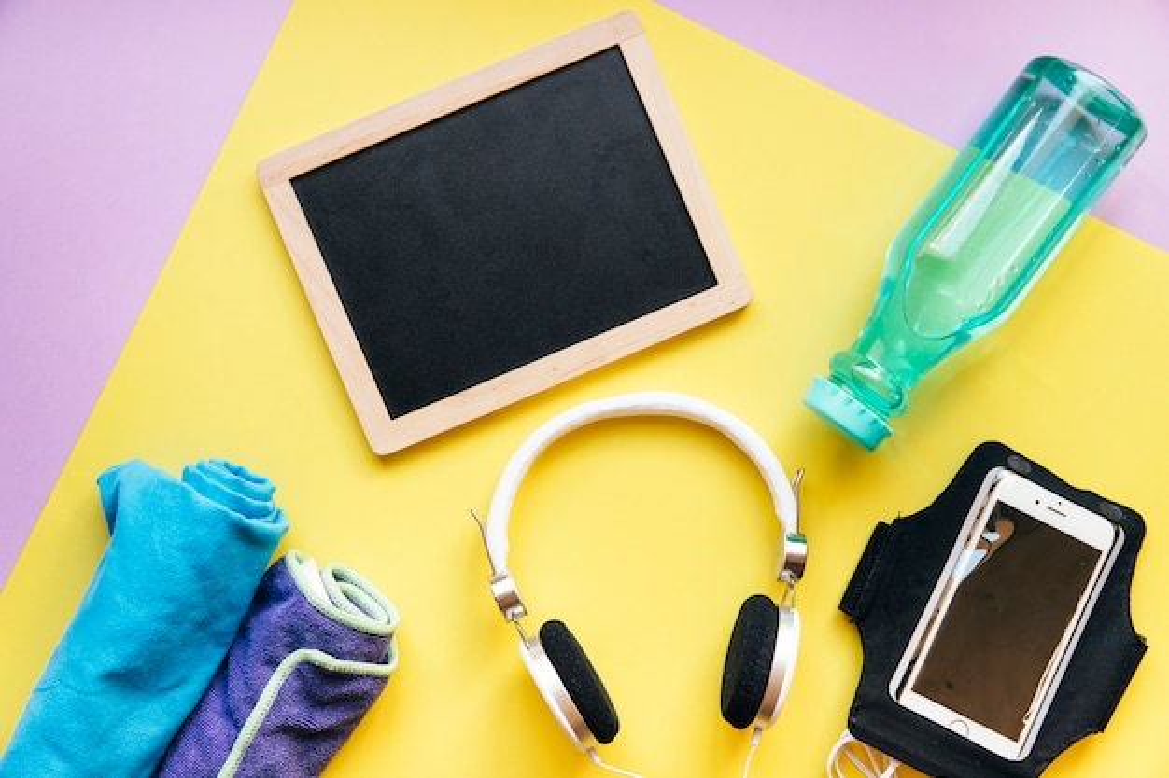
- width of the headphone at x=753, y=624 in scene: 16.3 centimeters
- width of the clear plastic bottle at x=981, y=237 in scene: 7.1 centimeters
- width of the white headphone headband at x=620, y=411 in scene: 14.4 centimeters
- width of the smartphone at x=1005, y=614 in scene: 7.7 centimeters
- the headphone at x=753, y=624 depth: 76.4 centimeters
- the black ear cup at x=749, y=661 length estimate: 6.6 centimeters
